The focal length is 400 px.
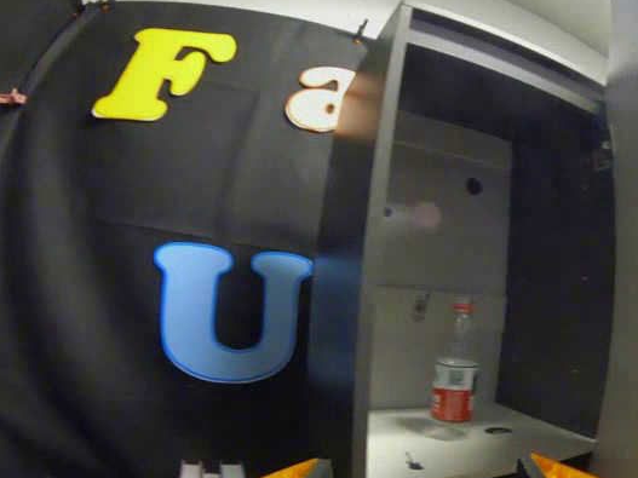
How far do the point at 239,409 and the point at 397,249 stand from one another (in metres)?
0.47

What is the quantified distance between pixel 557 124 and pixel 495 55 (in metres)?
0.21

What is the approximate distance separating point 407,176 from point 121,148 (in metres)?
0.61

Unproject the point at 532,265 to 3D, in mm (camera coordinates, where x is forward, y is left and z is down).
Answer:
(603, -371, 48)

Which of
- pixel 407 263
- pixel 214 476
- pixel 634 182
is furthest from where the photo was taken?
pixel 407 263

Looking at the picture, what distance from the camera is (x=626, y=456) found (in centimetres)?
29.3

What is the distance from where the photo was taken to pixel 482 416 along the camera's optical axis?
53.6 centimetres

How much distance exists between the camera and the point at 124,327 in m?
0.68

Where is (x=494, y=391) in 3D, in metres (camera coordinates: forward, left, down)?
(0.639, -0.330, 0.338)

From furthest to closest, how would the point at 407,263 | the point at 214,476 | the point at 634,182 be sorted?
the point at 407,263 > the point at 214,476 > the point at 634,182

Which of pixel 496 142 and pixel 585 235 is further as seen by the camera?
pixel 496 142

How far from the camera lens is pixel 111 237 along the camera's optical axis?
0.71 m

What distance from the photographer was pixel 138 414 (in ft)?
2.16

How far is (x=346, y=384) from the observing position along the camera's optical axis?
343 mm

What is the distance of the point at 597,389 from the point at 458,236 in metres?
0.39

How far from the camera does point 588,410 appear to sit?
0.40 metres

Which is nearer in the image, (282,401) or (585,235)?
(585,235)

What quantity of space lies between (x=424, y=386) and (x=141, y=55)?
3.513ft

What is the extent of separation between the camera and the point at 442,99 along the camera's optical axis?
0.59 metres

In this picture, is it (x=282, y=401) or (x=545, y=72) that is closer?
(x=545, y=72)

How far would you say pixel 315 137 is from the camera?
0.88 meters

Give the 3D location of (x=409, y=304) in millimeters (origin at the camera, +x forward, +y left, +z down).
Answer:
(633, -152, 126)

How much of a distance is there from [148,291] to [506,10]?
173.2 centimetres
